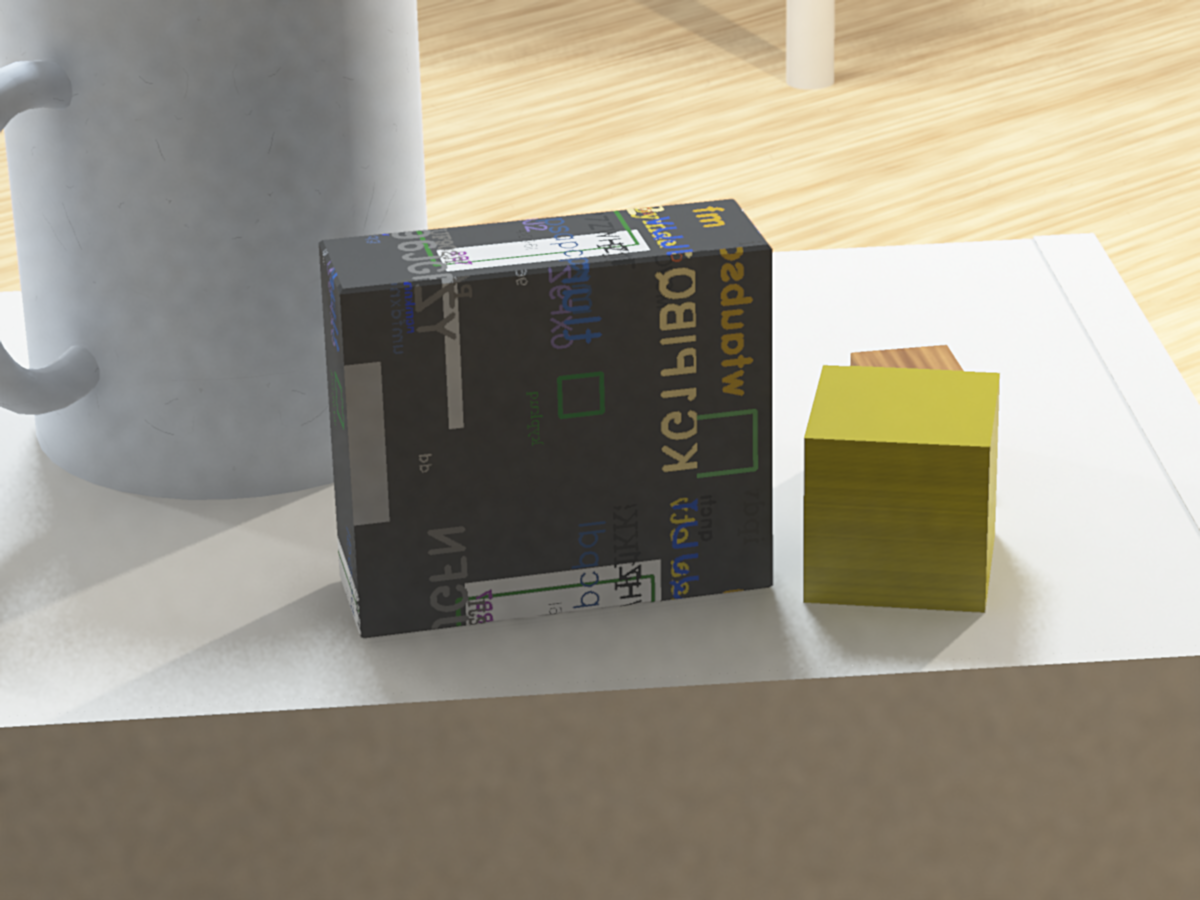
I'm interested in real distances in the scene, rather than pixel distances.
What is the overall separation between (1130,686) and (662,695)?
9.2 centimetres

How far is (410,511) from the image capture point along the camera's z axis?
634mm

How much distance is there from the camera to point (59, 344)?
704 mm

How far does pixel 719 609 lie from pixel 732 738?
33mm

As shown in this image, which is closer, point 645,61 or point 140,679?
point 140,679

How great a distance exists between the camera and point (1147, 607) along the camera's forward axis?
649mm

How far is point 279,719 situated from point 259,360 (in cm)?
10.2

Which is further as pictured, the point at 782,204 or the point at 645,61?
the point at 645,61

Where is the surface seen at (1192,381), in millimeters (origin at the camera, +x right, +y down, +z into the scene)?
(276, -32, 1504)

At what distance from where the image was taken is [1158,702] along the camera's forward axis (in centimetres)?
63.4

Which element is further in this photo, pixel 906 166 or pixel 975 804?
pixel 906 166

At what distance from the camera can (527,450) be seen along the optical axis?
635 mm

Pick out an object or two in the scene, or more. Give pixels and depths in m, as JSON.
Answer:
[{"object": "box", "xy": [550, 414], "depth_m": 0.632}]

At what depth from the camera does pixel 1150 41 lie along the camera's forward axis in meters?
1.97

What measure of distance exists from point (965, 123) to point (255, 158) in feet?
3.96

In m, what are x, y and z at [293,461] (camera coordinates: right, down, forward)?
(-0.067, 0.003, 0.704)

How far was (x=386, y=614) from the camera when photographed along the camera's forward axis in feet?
2.11

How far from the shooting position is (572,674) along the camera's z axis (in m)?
0.63
